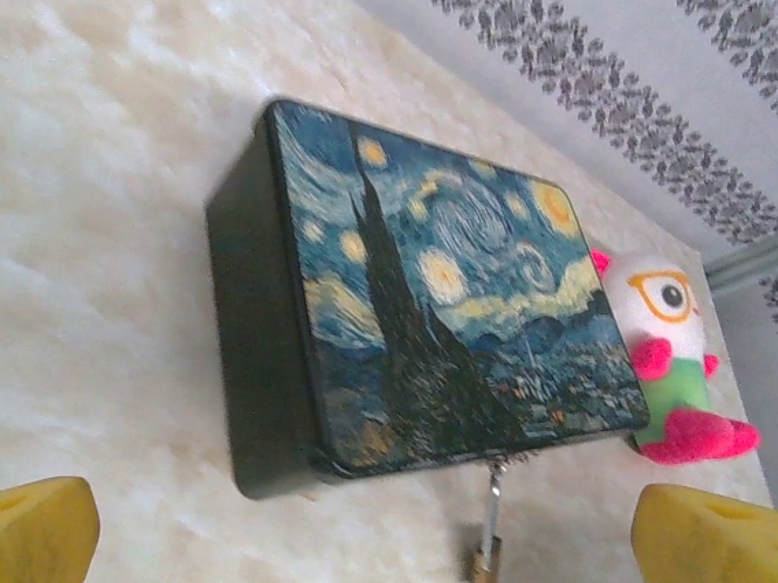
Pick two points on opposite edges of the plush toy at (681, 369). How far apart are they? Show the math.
Physical size ≈ 17.4 cm
Edge pixels: (654, 254), (702, 458)
Apparent size = √((702 - 654)² + (458 - 254)²) = 210 px
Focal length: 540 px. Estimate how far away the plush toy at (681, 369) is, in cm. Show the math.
Distance from the camera = focal length × physical size / apparent size = 540 × 17.4 / 210 = 44.7 cm
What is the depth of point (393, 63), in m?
0.487
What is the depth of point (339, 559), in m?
0.274
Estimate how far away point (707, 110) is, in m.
0.578
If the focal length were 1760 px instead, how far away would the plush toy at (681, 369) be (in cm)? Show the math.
Distance from the camera = focal length × physical size / apparent size = 1760 × 17.4 / 210 = 145.8 cm
